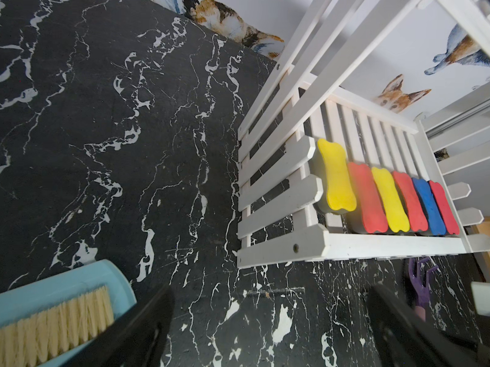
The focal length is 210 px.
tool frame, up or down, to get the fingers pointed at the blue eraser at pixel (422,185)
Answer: The gripper should go down.
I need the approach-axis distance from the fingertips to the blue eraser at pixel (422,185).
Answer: 6.9 inches or so.
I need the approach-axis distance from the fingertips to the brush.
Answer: 1.2 inches or so.
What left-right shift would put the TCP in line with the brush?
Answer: 7.7 inches to the left, more or less.
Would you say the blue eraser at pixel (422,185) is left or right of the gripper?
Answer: Easy: right.
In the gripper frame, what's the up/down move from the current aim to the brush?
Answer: Shift 3.8 inches down to line up.
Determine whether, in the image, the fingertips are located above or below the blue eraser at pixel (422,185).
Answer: In the image, the fingertips are below the blue eraser at pixel (422,185).
